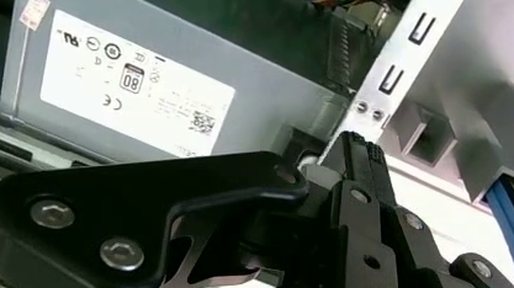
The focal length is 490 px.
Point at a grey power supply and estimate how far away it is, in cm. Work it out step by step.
Location: (153, 51)
Endpoints: (12, 25), (355, 78)
Apparent span = sqrt((355 - 12)**2 + (78 - 25)**2) = 347 px
Physical span ~ 14.7 cm
Distance = focal length * physical span / apparent span = 490 * 14.7 / 347 = 20.8 cm
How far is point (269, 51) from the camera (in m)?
0.21
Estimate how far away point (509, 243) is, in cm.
31.8
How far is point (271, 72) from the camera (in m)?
0.20
